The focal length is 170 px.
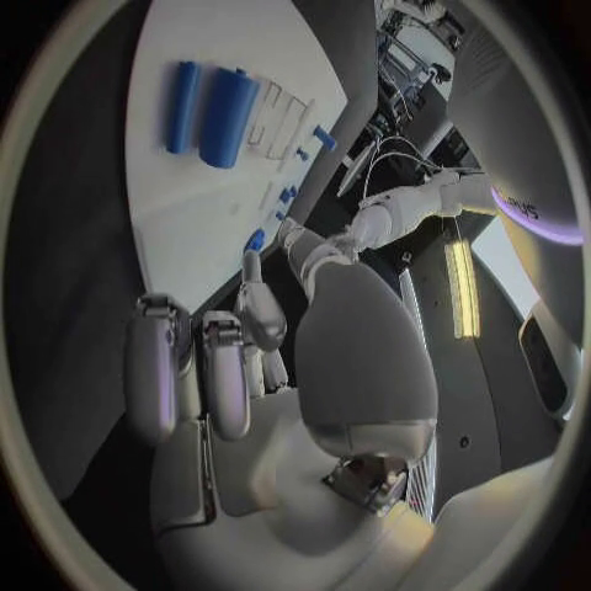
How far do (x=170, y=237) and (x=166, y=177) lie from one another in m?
0.056

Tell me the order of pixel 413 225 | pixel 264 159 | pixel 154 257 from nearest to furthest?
pixel 154 257
pixel 264 159
pixel 413 225

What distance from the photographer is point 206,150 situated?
3.74 inches

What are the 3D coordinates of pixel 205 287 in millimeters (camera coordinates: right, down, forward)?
(-162, -10, 283)

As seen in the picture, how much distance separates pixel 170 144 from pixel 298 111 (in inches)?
5.94

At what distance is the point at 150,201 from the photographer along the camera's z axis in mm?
96

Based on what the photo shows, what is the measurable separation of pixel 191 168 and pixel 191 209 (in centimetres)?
4.1

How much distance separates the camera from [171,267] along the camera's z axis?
0.553 feet

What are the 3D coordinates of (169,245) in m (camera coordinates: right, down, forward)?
(-0.131, -0.041, 0.145)

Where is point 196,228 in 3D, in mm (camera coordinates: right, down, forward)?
(-114, -63, 172)

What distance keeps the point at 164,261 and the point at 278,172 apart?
8.29 inches

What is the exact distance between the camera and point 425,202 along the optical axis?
36.6 cm

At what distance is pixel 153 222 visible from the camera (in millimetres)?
109

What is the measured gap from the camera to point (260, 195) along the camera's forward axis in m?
0.257

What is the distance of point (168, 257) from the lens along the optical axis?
0.153 meters

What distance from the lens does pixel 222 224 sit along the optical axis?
216mm

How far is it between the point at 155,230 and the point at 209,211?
0.072 m

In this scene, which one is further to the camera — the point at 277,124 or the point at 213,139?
the point at 277,124

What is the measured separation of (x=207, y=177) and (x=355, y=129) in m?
0.590

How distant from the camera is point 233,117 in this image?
81mm

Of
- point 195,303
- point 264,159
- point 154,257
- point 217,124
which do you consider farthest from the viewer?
point 195,303

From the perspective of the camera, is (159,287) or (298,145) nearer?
(159,287)

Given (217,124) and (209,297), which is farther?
(209,297)
